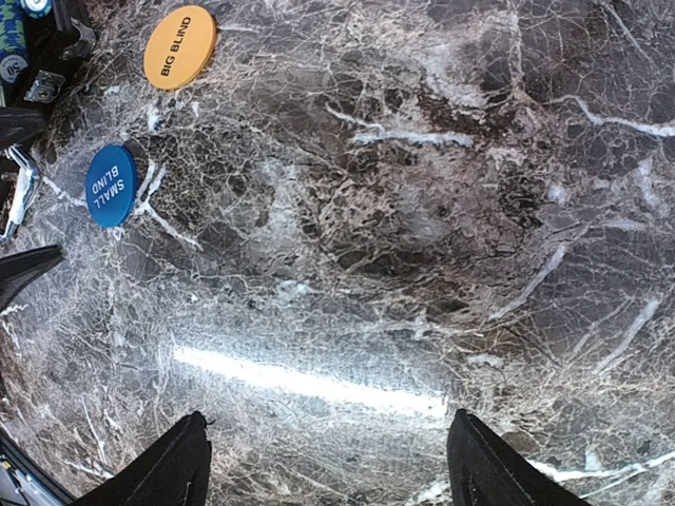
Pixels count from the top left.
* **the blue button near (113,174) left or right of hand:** left
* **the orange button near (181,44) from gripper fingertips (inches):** 7
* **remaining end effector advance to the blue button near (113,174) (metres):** 0.12
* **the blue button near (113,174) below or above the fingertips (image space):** above
